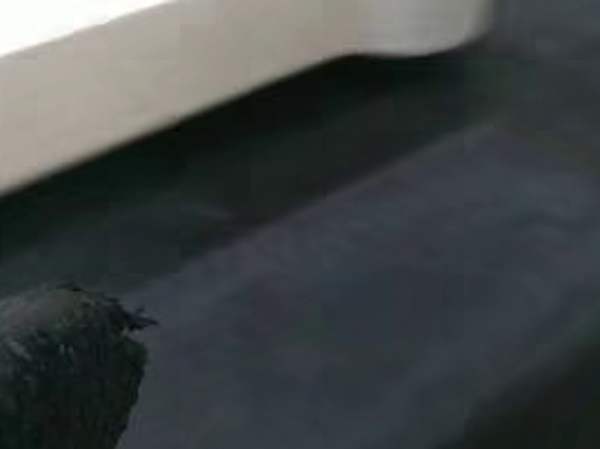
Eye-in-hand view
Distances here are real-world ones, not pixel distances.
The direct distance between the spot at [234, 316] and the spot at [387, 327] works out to 37 millimetres.
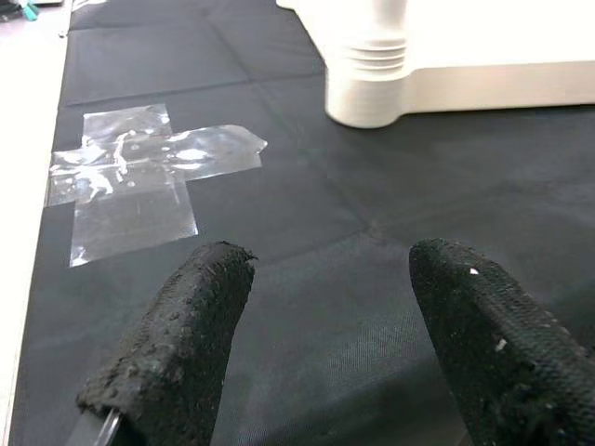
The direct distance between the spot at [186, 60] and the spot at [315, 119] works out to 155 millimetres.
